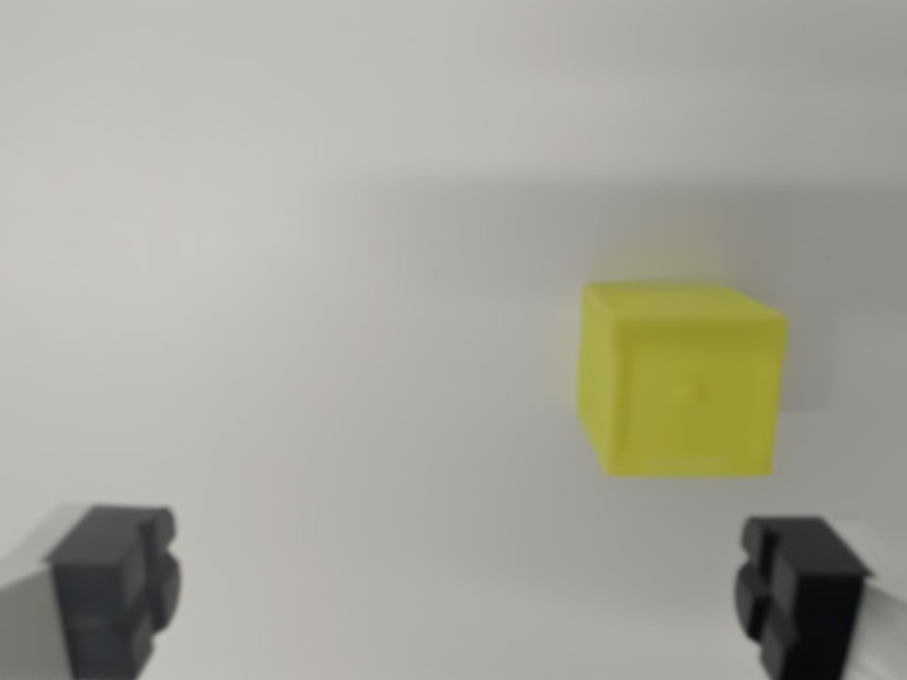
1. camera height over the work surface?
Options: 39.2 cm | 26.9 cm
26.9 cm
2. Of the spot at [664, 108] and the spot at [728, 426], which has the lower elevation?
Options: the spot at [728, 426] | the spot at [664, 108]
the spot at [664, 108]
